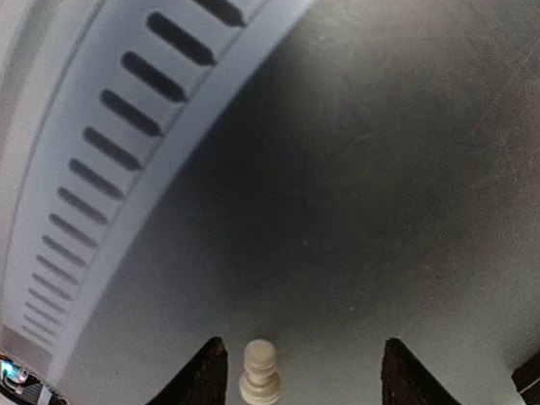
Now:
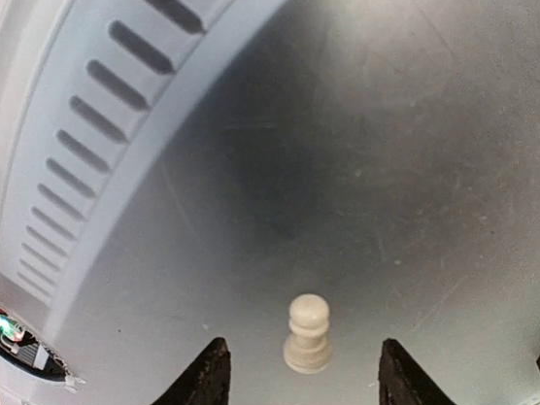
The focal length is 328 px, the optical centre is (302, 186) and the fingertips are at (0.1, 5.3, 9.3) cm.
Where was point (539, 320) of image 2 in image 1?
[506, 339]
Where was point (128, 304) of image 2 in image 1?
[123, 351]
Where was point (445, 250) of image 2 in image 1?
[394, 295]
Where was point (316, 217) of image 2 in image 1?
[272, 279]
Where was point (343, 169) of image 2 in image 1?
[291, 241]
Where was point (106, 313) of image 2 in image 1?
[103, 359]
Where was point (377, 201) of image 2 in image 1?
[325, 263]
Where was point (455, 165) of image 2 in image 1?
[393, 228]
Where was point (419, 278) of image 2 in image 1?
[374, 319]
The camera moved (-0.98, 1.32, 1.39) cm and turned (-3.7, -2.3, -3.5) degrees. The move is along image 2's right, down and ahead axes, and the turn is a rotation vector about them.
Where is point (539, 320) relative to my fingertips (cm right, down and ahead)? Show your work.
In image 1: (506, 339)
Lens distortion: too large to triangulate
Estimated depth ≈ 12.0 cm
Right of the camera ≈ 11.4 cm
Down from the camera ≈ 6.4 cm
From the fingertips = (right, down, depth) - fingertips = (11.4, 6.4, 12.0) - (0.1, 5.3, 9.3) = (11.3, 1.1, 2.7) cm
Is that point where the fingertips would close? no
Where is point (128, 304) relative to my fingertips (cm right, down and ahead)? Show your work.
In image 1: (123, 351)
Lens distortion: too large to triangulate
Estimated depth ≈ 10.3 cm
Right of the camera ≈ -6.3 cm
Down from the camera ≈ 4.3 cm
From the fingertips = (right, down, depth) - fingertips = (-6.3, 4.3, 10.3) - (0.1, 5.3, 9.3) = (-6.4, -1.0, 1.0) cm
Is that point where the fingertips would close? no
